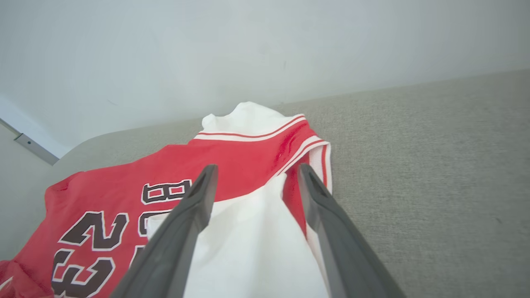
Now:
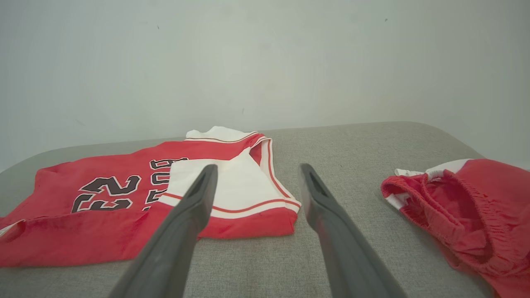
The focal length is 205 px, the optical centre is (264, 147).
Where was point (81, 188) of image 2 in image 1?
[61, 238]
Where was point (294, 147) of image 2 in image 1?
[376, 155]
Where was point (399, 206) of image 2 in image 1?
out of view
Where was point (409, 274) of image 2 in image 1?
out of view
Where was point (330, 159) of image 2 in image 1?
[468, 200]
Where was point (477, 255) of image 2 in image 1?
out of view
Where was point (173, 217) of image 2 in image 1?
on the gripper
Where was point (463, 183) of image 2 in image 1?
out of view
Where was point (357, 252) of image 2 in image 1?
on the gripper
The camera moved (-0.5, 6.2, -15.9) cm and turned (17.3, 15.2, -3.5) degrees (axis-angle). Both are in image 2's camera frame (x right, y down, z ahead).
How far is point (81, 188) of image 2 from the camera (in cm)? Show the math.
Match in image 1: (61, 238)
Lens distortion: too large to triangulate
Estimated depth ≈ 25.6 cm
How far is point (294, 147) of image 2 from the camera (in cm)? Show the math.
Match in image 1: (376, 155)
Lens distortion: small
Without the rotation = (376, 155) rotated by (-17.3, -15.2, 3.5) degrees = (315, 221)
Parallax in y = 221 - 147 = 74 px
Pixels from centre = 221 - 147 = 74 px
Depth = (focal length * move down - pixels from centre * move ahead) / parallax = (205 * 6.2 - 74 * (-15.9)) / 74 = (1271 - (-1176.6)) / 74 = 2447.6 / 74 = 33.1 cm
